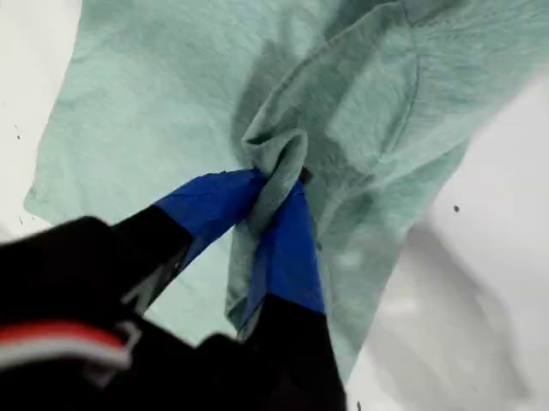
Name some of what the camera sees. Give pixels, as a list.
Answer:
- tshirt (155, 103)

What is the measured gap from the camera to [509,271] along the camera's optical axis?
204 mm

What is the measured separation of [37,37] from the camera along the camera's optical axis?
275mm

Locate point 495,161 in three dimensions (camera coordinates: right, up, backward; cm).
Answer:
(10.1, 2.0, -19.3)

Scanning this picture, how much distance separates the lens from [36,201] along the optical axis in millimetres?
343

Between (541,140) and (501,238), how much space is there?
0.048 m

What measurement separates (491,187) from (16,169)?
33.9 cm

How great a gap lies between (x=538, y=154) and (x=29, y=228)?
37.6 centimetres

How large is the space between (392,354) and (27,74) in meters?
0.303

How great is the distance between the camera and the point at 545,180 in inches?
7.44

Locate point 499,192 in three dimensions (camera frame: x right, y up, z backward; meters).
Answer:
(0.105, 0.006, -0.197)

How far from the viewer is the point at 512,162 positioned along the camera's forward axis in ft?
0.627

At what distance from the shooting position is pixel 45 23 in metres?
0.268

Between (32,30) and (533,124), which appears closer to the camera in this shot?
(533,124)

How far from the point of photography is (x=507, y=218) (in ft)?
0.648

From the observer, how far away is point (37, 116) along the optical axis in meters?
0.305

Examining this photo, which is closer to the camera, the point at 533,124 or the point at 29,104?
the point at 533,124

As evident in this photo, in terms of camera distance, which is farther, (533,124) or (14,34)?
(14,34)
